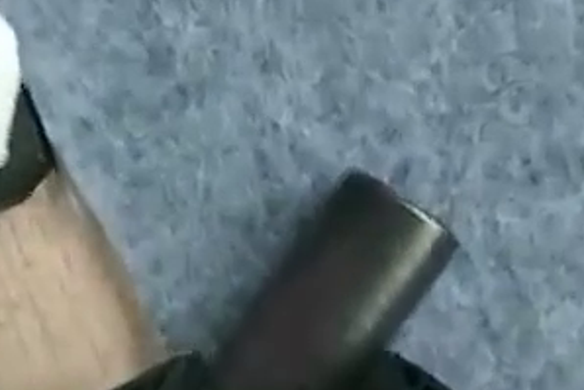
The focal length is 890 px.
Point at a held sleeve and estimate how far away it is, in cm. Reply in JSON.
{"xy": [330, 300], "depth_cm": 12.3}
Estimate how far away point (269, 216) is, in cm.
13.4
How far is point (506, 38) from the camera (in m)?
0.132
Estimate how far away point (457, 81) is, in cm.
13.2
